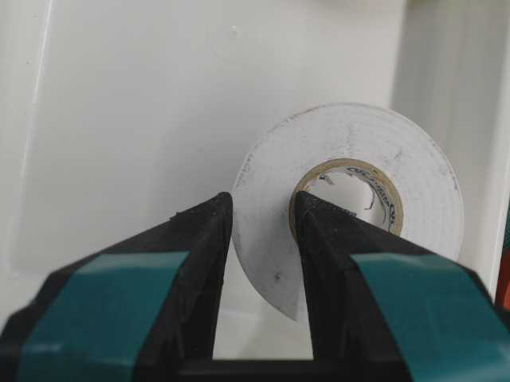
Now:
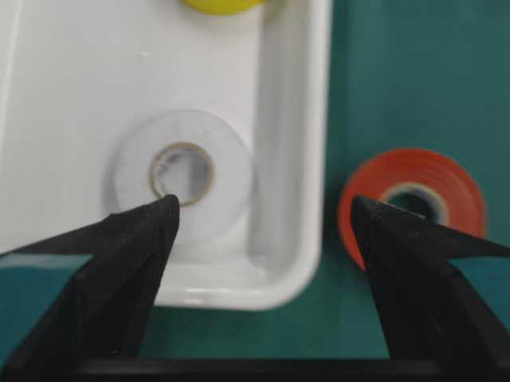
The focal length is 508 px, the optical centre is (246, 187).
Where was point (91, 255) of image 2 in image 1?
on the gripper
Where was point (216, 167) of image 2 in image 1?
hidden
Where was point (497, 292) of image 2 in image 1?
on the gripper
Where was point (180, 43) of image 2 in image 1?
[293, 19]
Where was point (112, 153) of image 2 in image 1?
[186, 167]
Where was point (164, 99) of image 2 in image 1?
[264, 98]
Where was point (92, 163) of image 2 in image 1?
[157, 178]
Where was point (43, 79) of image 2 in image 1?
[94, 50]
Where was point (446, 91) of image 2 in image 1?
out of view
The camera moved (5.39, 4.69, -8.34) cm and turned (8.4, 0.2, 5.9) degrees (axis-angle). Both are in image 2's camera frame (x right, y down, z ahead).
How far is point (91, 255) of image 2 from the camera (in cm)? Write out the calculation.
In image 1: it moves with the camera, so can't triangulate
Estimated depth: about 9.1 cm
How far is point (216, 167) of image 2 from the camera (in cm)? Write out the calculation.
In image 1: hidden, so can't triangulate
Estimated depth: about 27.6 cm
